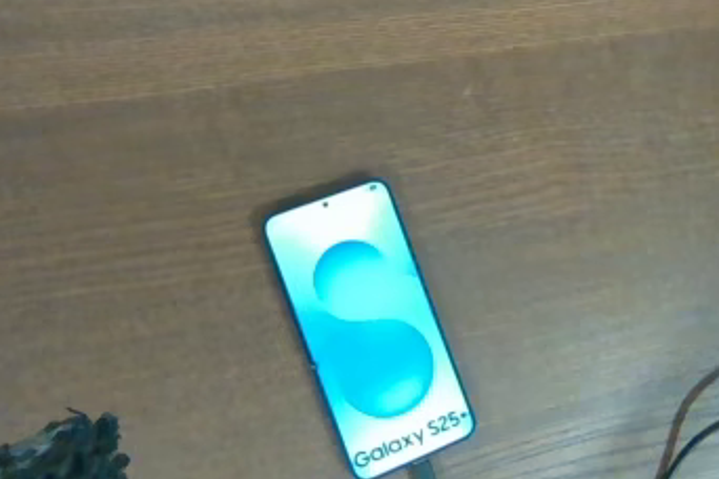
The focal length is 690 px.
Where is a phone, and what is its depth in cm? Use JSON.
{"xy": [364, 311], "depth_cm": 38.4}
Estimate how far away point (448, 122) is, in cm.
41.6
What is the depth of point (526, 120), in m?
0.43
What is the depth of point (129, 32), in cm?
37.9
